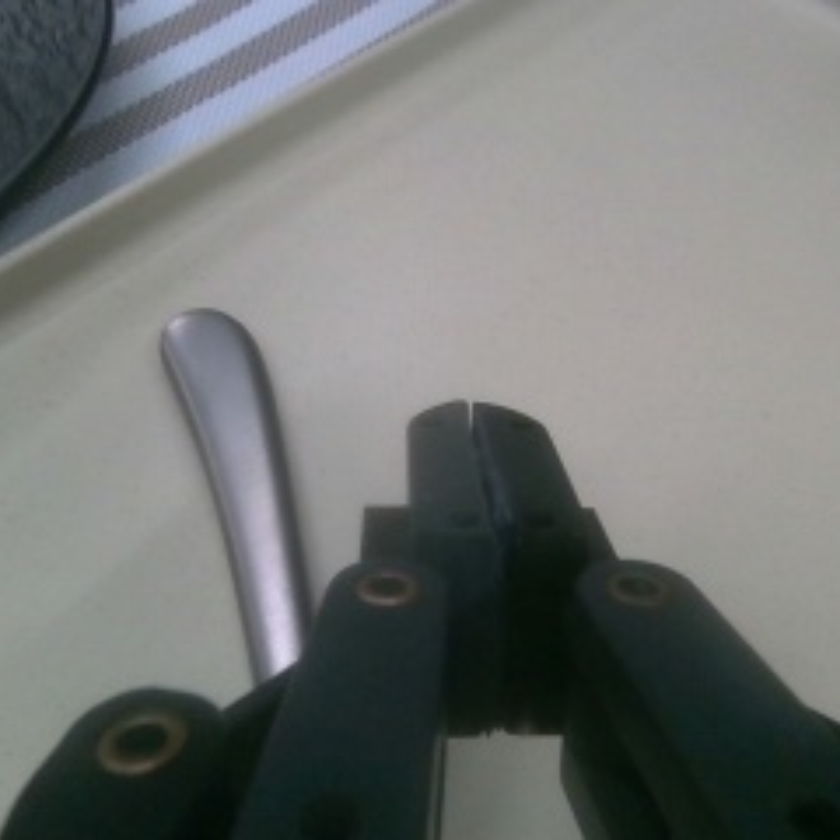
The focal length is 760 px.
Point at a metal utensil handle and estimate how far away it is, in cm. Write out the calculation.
Pixel: (236, 460)
Edge pixels: (216, 498), (290, 477)
Apparent size = sqrt((290 - 216)^2 + (498 - 477)^2) = 77 px
True size: about 1.4 cm
Distance from the camera = focal length * true size / apparent size = 760 * 1.4 / 77 = 13.8 cm
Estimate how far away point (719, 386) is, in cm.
16.9
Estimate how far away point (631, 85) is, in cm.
21.7
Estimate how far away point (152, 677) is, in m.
0.124
